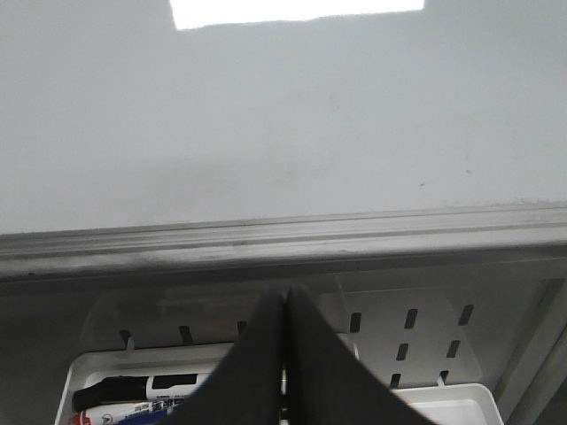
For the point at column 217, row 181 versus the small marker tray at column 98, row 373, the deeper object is the small marker tray at column 98, row 373.
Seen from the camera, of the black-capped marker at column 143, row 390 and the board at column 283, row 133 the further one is the black-capped marker.
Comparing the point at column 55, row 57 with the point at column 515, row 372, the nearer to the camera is the point at column 55, row 57.
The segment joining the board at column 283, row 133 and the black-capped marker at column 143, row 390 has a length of eight inches.
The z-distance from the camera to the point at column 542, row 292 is twelve inches.
